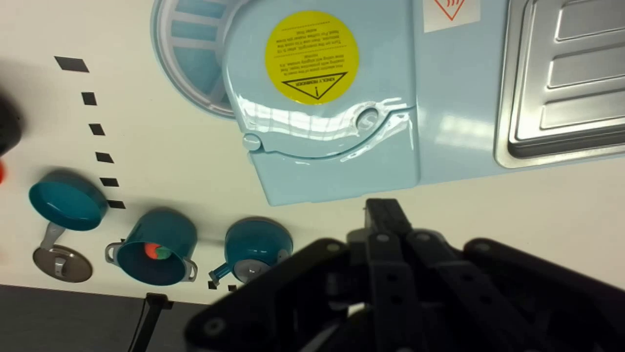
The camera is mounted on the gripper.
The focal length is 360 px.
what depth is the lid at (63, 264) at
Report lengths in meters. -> 0.701
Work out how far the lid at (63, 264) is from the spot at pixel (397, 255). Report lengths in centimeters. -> 79.4
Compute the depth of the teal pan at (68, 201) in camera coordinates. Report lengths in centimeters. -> 60.4
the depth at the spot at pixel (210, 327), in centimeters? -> 8.6
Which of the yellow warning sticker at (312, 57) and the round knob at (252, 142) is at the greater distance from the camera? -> round knob
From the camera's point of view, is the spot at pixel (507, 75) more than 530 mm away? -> No.
